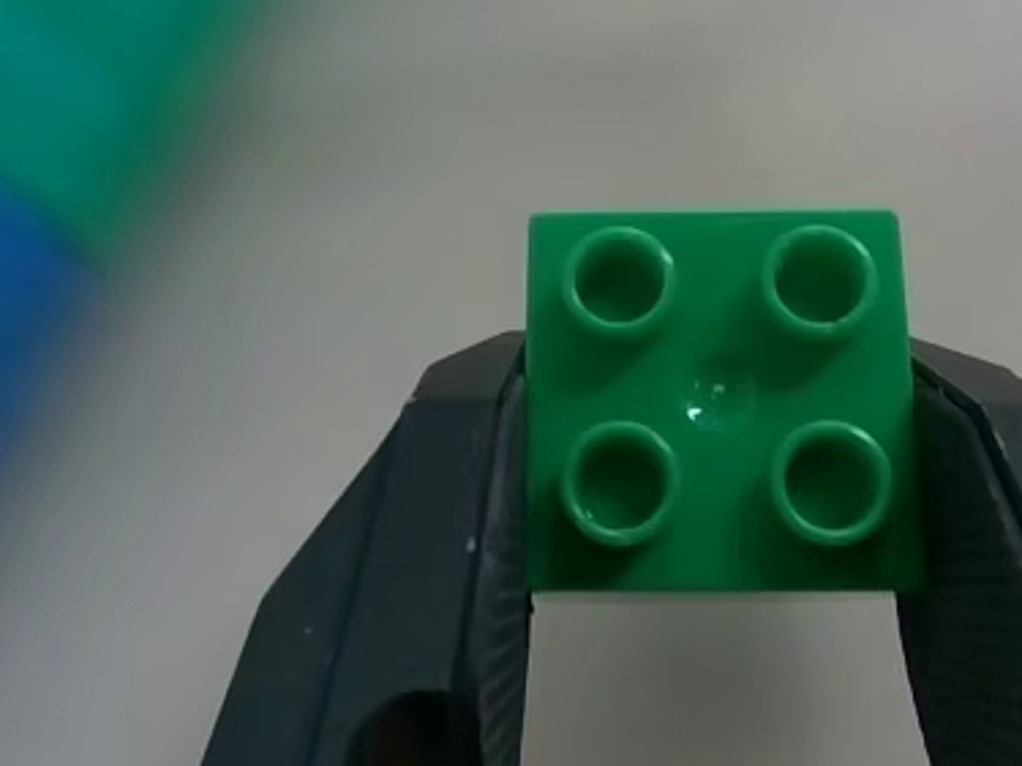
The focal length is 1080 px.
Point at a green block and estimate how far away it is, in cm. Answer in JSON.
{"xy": [718, 355], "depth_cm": 8.9}
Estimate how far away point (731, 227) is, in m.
0.092
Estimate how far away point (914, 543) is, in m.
0.084
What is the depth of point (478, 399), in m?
0.081
